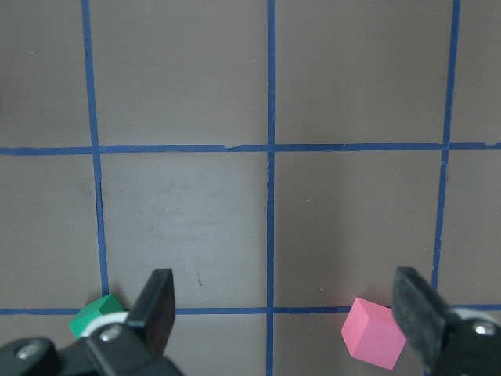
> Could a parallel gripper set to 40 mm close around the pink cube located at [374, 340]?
no
